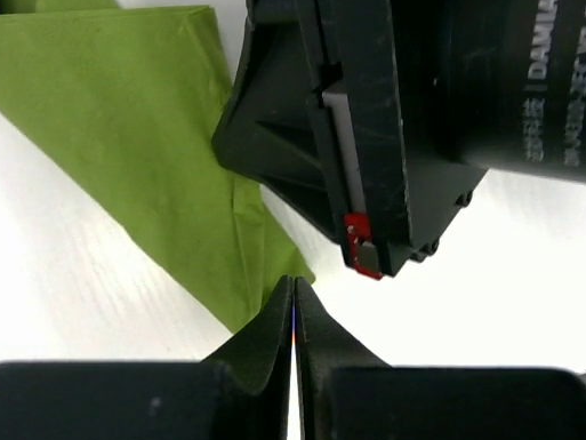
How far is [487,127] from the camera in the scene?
3.01 inches

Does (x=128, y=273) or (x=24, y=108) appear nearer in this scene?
(x=24, y=108)

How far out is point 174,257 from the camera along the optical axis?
0.20m

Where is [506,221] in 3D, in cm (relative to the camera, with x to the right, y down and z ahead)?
(10.2, 0.1, 21.1)

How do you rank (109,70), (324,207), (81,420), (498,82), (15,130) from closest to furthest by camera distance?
(81,420), (498,82), (324,207), (109,70), (15,130)

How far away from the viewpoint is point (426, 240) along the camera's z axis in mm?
98

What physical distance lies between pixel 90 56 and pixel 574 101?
16.6cm

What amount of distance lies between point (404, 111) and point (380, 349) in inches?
6.70

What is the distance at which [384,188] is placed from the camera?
0.285 feet

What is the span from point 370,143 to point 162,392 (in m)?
0.06

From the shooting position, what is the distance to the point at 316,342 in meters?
0.09

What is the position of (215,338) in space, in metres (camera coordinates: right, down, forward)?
(-0.038, 0.058, 0.217)

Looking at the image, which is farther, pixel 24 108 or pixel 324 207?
pixel 24 108

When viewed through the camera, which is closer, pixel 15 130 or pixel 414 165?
pixel 414 165

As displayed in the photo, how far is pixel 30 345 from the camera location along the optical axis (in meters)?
0.21

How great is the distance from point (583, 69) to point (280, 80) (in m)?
0.08

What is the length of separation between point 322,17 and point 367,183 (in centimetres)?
3.2

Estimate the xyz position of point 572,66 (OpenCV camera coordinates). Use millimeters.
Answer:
(39, -21, 62)

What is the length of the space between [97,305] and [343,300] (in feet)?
0.38

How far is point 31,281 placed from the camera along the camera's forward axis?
0.21 metres

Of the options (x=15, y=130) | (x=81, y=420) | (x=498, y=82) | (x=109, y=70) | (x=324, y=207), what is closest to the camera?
(x=81, y=420)

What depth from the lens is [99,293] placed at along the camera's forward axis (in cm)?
21.1

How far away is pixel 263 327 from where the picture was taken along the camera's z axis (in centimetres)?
10.3
